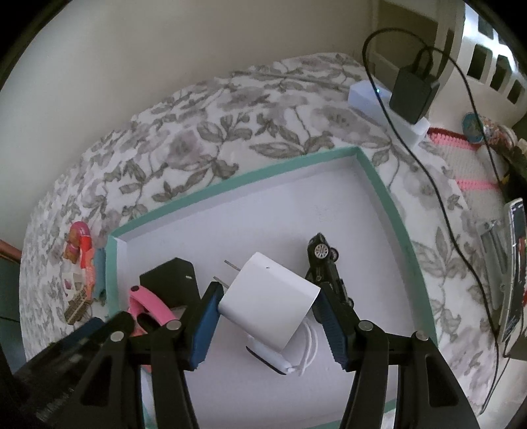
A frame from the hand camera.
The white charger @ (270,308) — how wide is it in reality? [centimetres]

4 centimeters

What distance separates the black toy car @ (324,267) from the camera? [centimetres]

14 centimeters

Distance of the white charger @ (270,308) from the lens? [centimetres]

10 centimeters

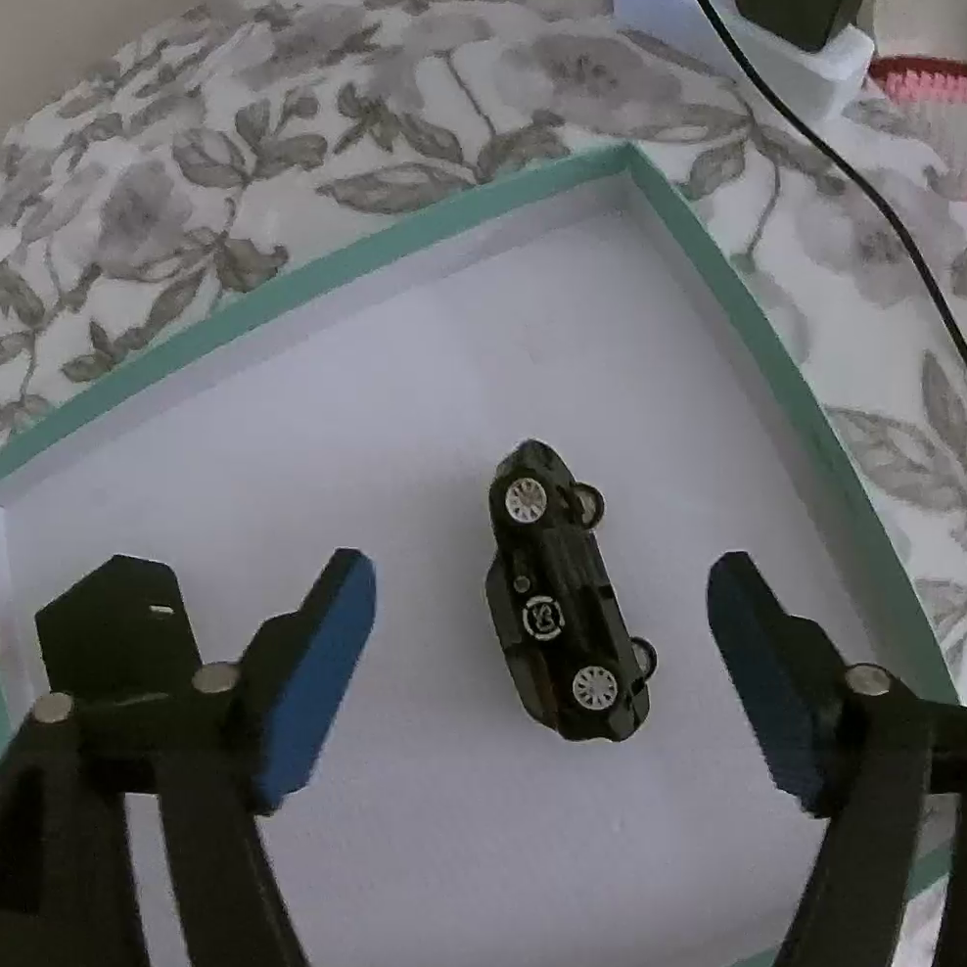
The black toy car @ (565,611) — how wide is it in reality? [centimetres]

3 centimeters

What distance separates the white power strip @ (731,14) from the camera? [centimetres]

20 centimeters

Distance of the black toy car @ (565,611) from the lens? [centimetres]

12 centimeters

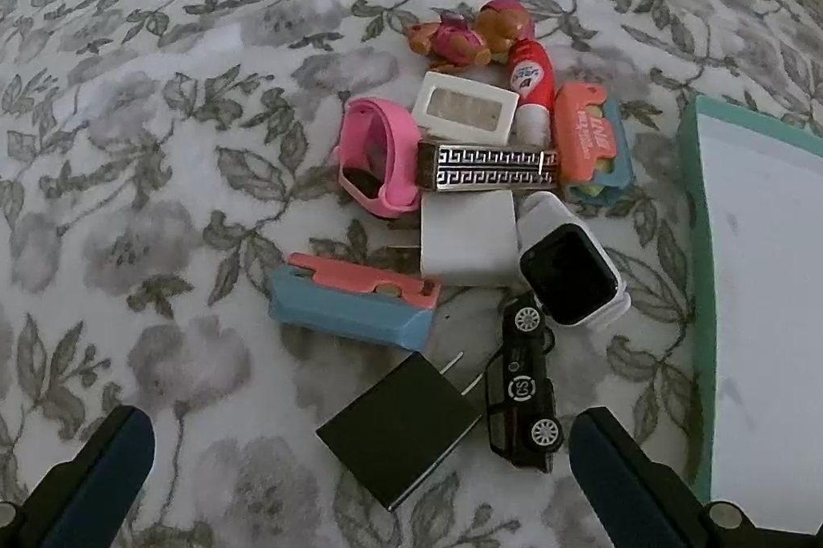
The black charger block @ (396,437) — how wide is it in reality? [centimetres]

5 centimeters

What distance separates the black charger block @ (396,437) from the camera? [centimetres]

17 centimeters

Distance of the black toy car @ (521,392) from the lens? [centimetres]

17 centimeters

